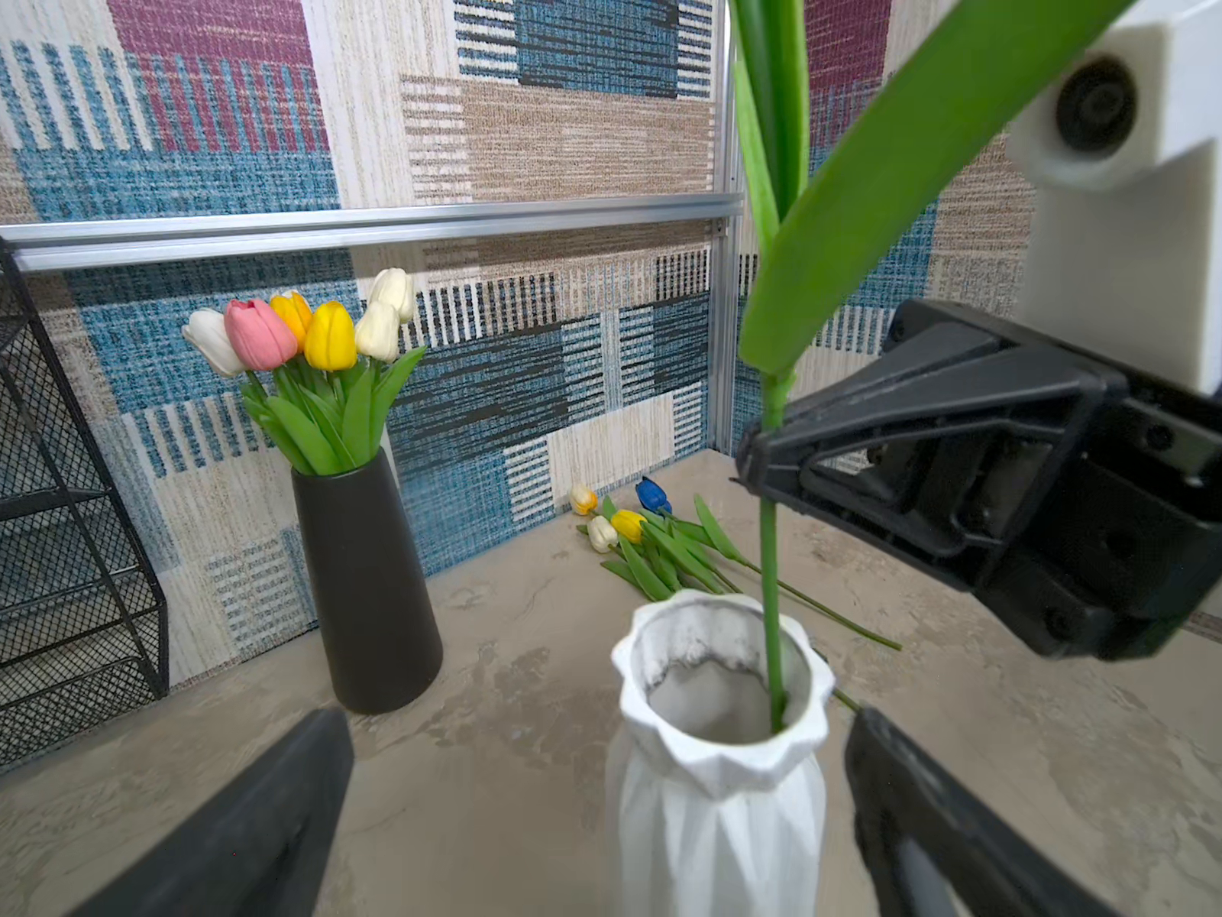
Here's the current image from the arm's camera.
Query: Roughly how long would you say the black vase at pixel (369, 587) is? Roughly is fine.
Result: approx. 21 cm
Query: distance camera the pink tulip
Roughly is fine.
Result: approx. 33 cm
Query: How far is the white faceted vase at pixel (715, 791) located from the black vase at pixel (369, 587)? Roughly is fine.
Result: approx. 34 cm
Query: Check which of the white faceted vase at pixel (715, 791) and the black vase at pixel (369, 587) is farther from the camera.
Result: the black vase
